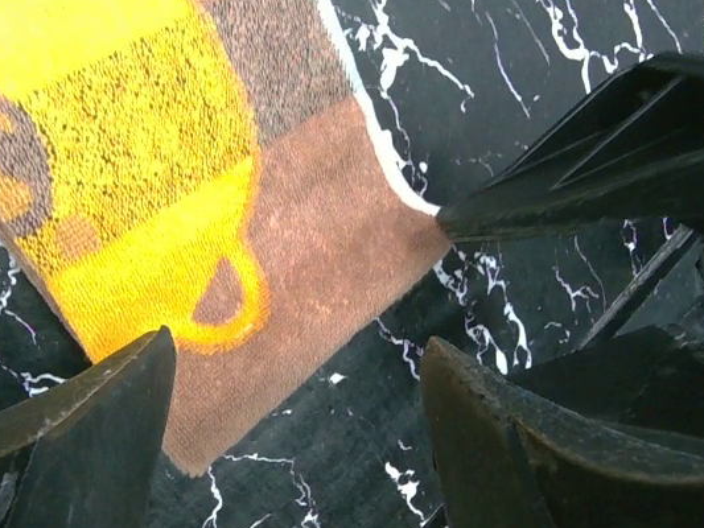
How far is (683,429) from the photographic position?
7.45 inches

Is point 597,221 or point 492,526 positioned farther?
point 597,221

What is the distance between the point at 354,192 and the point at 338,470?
0.120 metres

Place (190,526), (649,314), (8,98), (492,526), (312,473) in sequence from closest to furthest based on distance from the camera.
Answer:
1. (492,526)
2. (8,98)
3. (190,526)
4. (312,473)
5. (649,314)

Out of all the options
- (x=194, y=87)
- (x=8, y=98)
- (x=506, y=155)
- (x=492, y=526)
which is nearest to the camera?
(x=492, y=526)

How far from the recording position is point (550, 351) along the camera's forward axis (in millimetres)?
319

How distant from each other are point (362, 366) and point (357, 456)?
41 millimetres

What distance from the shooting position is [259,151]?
190 mm

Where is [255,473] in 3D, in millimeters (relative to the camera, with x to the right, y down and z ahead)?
(-38, 83, 221)

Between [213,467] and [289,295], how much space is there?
0.238 feet

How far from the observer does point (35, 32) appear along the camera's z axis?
149 mm

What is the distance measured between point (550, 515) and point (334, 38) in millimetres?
177

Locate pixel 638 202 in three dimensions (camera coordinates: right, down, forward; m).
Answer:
(0.075, -0.016, 0.157)

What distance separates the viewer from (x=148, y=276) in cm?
17.4

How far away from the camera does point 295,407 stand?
22.9cm

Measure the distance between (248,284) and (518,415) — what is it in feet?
0.401

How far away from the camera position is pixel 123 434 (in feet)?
0.338

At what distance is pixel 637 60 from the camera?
0.335 metres

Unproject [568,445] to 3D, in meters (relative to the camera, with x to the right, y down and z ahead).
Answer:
(0.029, 0.024, 0.079)

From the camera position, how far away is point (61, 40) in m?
0.153

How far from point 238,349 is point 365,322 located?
5.6 cm

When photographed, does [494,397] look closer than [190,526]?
Yes

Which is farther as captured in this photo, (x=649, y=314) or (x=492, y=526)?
(x=649, y=314)
